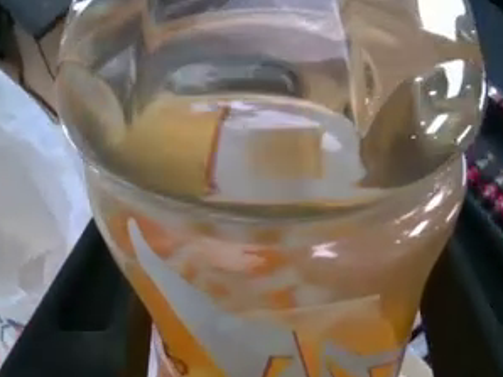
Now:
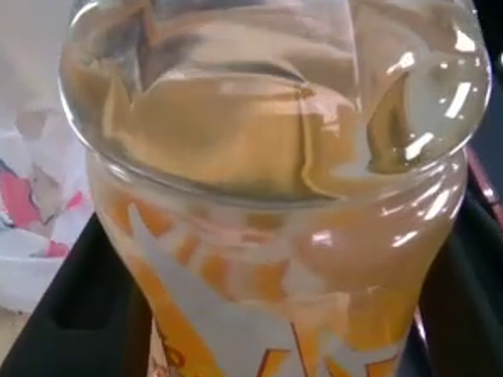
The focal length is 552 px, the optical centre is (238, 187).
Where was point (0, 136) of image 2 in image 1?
[10, 303]
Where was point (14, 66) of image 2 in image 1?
out of view
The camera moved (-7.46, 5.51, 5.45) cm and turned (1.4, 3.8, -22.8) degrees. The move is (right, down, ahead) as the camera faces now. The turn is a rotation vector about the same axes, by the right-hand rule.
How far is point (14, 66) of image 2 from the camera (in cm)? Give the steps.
In image 1: out of view, so can't triangulate
Estimated depth ≈ 41.3 cm
